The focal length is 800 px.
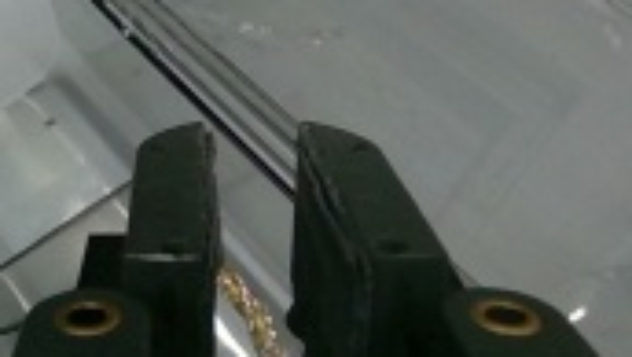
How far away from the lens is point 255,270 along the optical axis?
174 millimetres

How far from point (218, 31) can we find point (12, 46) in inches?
2.32

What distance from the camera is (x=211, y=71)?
15.4 centimetres

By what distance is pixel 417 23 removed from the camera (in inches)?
8.76

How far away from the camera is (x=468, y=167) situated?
0.197m

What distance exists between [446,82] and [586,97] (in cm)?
3.3

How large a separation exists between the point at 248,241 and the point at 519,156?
0.070m

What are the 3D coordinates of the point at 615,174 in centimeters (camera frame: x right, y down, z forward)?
(6.7, -0.1, 19.7)

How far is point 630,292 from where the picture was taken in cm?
18.0

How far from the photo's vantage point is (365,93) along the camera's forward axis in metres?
0.208

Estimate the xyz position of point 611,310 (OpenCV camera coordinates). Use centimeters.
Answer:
(6.0, 2.7, 17.8)

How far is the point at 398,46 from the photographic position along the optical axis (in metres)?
0.218

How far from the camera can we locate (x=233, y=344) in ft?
0.548

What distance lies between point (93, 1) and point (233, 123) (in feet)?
0.150

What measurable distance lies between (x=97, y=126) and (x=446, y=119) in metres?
0.087

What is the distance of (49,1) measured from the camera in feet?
0.616

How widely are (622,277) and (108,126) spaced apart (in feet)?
0.399

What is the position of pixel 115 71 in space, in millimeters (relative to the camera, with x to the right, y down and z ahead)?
(-45, -24, 175)
